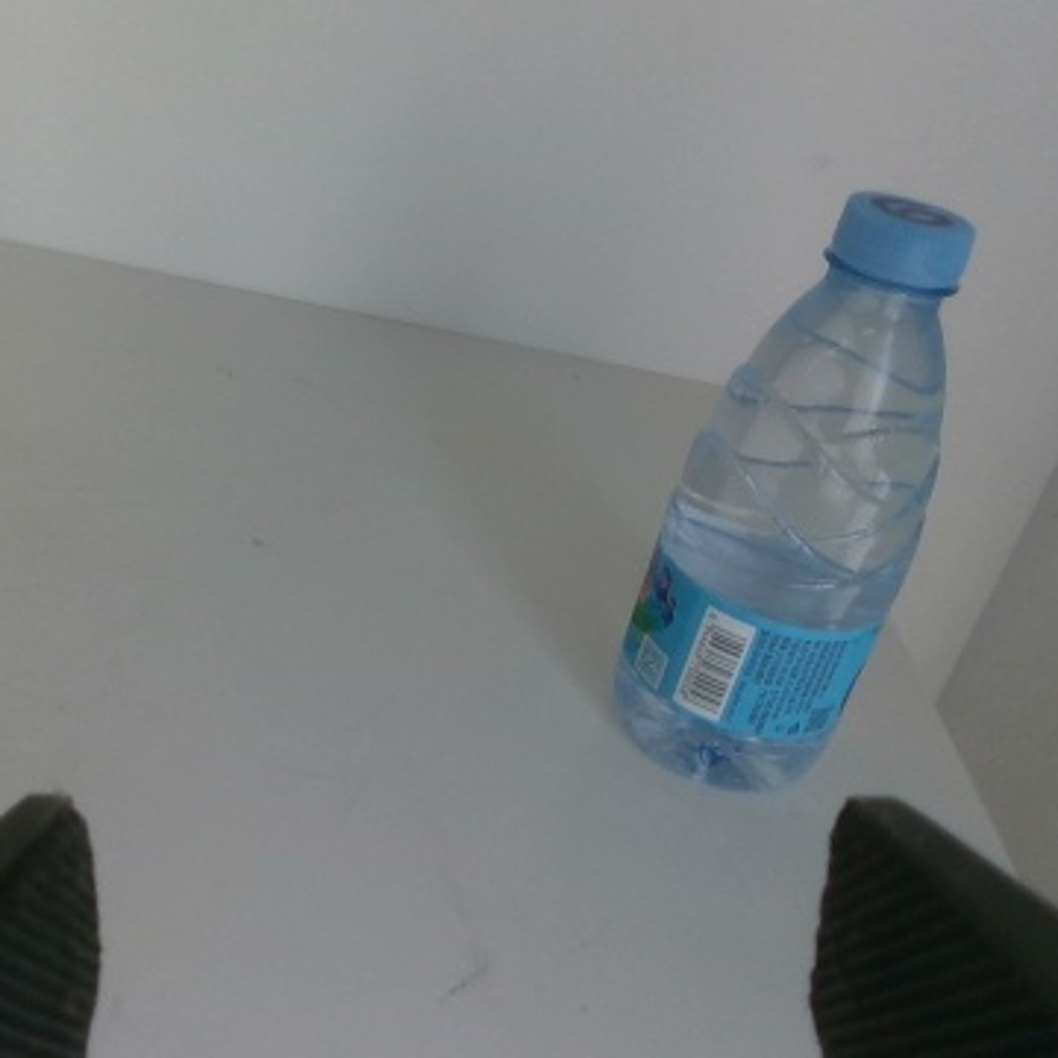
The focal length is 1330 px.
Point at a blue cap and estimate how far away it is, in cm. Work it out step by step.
Location: (903, 239)
Edges: (838, 224), (968, 260)
Apparent size = √((968 − 838)² + (260 − 224)²) = 135 px
Real size ≈ 3.1 cm
Depth = focal length × real size ÷ apparent size = 1330 × 3.1 ÷ 135 = 30.5 cm
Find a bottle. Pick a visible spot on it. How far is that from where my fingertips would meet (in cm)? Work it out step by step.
Where the fingertips would meet: pixel (470, 881), depth ≈ 11.9 cm
Bottle: pixel (812, 468), depth ≈ 34.3 cm
Forward = object depth − fingertip depth = 34.3 − 11.9 = 22.4 cm
Right of the fingertips ≈ 10.1 cm
Down from the fingertips ≈ -4.7 cm
Total distance = √(forward² + right² + down²) = √(22.4² + 10.1² + (-4.7)²) = 25.0 cm
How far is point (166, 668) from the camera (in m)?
0.388
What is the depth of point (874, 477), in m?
0.341
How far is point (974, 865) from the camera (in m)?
0.099
